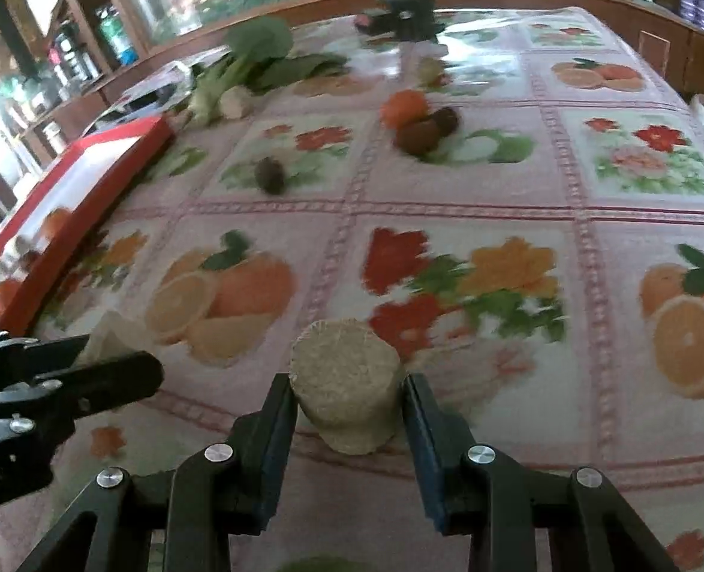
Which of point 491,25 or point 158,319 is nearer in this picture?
point 158,319

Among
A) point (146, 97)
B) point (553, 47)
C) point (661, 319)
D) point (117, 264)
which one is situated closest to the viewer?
point (661, 319)

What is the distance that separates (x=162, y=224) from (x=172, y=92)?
1.163 feet

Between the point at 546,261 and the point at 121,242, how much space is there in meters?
0.271

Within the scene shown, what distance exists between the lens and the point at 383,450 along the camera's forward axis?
0.391ft

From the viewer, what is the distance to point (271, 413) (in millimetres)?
95

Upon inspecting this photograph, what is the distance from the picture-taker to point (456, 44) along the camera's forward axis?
33.2 cm

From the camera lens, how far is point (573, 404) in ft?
0.359

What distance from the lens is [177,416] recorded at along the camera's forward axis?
14.2cm

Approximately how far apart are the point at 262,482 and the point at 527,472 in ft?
0.199

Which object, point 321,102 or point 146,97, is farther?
point 146,97

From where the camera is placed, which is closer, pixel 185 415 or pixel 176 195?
pixel 185 415

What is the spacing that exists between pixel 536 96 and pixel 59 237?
0.381m

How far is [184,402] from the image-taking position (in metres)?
0.146

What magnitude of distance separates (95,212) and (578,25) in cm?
56.5

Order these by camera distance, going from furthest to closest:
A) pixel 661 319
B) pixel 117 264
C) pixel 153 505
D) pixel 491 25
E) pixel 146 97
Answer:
pixel 146 97
pixel 491 25
pixel 117 264
pixel 661 319
pixel 153 505

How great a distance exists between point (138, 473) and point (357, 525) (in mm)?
99

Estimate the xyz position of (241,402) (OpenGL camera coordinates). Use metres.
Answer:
(-0.045, -0.047, -0.141)

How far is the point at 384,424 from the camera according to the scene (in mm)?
111

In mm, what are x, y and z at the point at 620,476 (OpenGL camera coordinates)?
(91, -64, -88)

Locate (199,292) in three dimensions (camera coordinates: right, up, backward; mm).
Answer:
(-81, -4, -184)

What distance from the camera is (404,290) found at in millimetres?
158

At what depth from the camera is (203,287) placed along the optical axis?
18.6 cm
